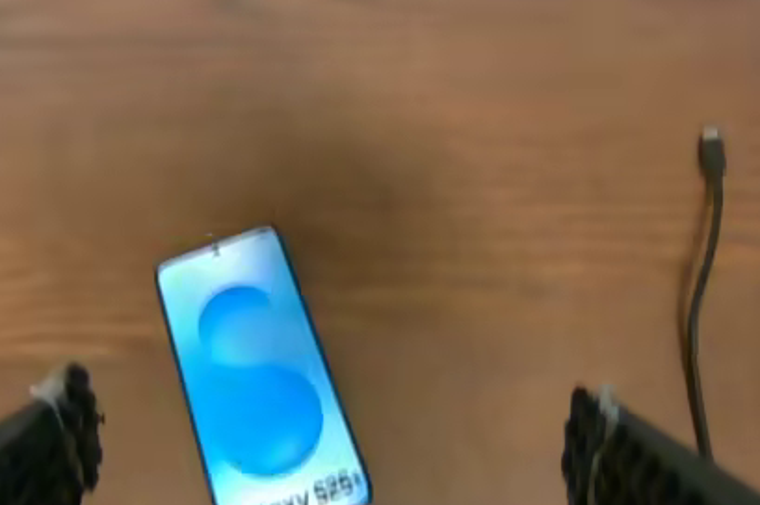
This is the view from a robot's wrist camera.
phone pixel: (262,385)
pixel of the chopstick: no chopstick in this image
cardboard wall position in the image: no cardboard wall in view
